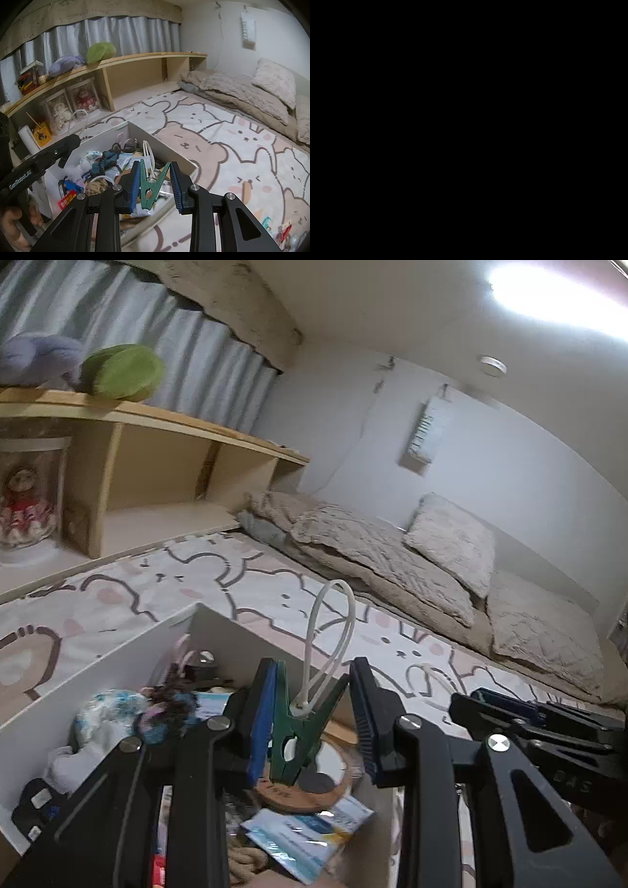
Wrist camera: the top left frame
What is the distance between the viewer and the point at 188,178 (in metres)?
0.089

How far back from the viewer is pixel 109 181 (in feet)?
0.823

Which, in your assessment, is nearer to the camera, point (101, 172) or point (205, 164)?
point (101, 172)

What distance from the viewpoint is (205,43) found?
3.134 ft

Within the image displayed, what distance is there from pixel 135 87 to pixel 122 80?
129 mm

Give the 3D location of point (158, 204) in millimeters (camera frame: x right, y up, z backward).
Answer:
(7, -164, -217)

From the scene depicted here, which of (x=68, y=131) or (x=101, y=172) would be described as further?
(x=68, y=131)

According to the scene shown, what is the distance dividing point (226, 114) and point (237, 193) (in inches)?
18.42

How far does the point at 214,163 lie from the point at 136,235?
12.86 inches

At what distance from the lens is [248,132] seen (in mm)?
461

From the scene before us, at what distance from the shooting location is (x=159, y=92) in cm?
83.4

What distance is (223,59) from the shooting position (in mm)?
912

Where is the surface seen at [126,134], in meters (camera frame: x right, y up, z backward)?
(-0.094, -0.028, -0.394)

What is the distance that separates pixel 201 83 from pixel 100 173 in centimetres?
81.5

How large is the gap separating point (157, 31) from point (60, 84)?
943 millimetres

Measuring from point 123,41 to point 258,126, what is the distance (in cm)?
109.0

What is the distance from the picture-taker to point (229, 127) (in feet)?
1.674

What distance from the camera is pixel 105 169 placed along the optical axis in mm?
273

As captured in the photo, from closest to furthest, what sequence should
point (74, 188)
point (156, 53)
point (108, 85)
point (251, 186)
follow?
point (74, 188) → point (251, 186) → point (108, 85) → point (156, 53)

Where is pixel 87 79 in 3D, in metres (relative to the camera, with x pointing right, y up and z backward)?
(-0.346, 0.243, -0.526)

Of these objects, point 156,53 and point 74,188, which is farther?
point 156,53

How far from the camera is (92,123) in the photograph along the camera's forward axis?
56.2 centimetres

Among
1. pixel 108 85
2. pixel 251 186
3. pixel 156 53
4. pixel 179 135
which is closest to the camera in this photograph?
pixel 251 186
